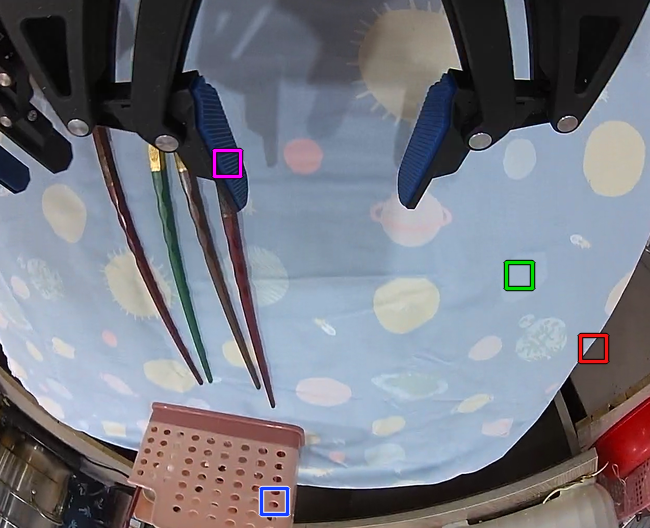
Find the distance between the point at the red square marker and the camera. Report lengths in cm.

about 42.6 centimetres

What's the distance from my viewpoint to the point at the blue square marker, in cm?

about 24.2 centimetres

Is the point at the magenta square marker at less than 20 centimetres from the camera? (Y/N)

Y

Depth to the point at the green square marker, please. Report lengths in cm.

about 18.8 centimetres

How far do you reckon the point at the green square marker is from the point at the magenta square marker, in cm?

about 19.1 centimetres

